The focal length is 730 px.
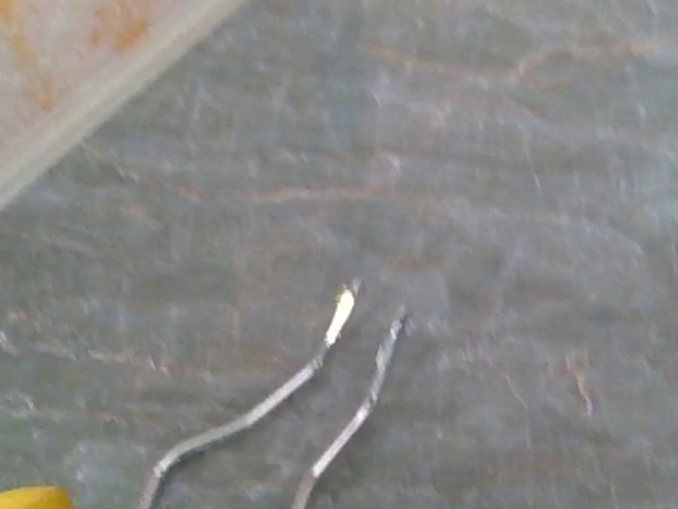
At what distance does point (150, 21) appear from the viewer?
0.440 meters

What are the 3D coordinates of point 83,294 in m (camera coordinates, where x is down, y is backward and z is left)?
(0.014, -0.264, 0.090)

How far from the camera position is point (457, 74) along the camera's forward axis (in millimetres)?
332

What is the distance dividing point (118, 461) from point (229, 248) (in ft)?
0.282

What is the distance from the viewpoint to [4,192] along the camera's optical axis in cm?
29.7

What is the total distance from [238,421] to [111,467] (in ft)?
0.129

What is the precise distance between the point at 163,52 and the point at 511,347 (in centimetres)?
22.0

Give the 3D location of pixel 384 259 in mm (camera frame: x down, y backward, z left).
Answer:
(2, -266, -17)

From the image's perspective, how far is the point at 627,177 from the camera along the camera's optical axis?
0.939 feet

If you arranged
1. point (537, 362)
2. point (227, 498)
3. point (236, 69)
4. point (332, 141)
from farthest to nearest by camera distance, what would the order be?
1. point (236, 69)
2. point (332, 141)
3. point (537, 362)
4. point (227, 498)

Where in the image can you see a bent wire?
(301,502)

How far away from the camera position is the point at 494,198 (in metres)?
0.282

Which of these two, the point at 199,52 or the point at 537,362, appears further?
the point at 199,52

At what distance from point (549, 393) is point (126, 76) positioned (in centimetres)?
23.6

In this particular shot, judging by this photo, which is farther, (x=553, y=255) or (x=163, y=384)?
(x=553, y=255)

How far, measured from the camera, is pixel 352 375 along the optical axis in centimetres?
23.7

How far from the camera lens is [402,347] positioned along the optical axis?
0.242 meters

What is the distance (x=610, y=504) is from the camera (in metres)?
0.205
